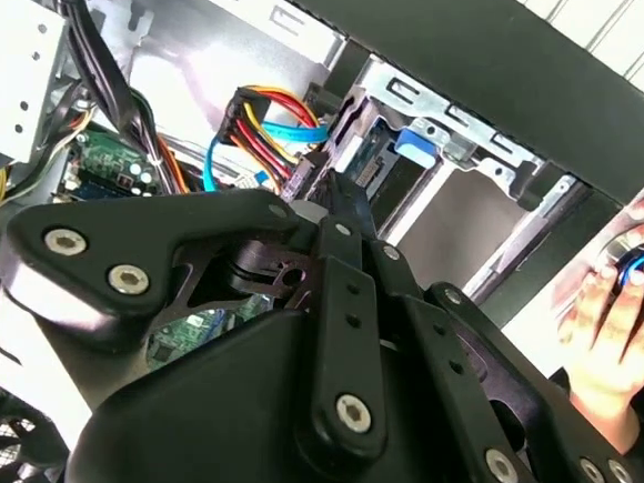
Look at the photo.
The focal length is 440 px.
Question: Find the real distance, not the image one, between the spot at [301, 228] and the spot at [215, 172].
A) 0.240 meters
B) 0.142 meters
Answer: A

Question: The spot at [171, 171] and the spot at [188, 158]: distance?
A) 0.070 meters
B) 0.037 meters
C) 0.135 meters
Answer: A

Question: What's the depth of the spot at [410, 409] in this frame?
A) 0.081 meters
B) 0.053 meters
Answer: A

